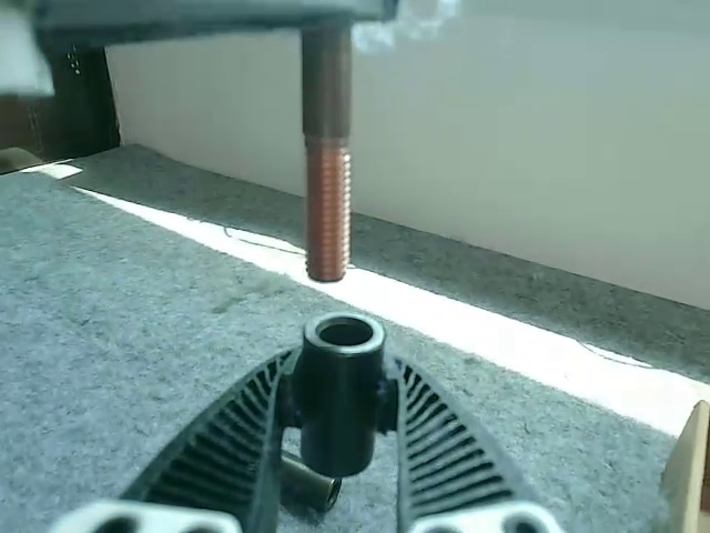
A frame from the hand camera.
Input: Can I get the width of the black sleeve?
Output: 21 millimetres.
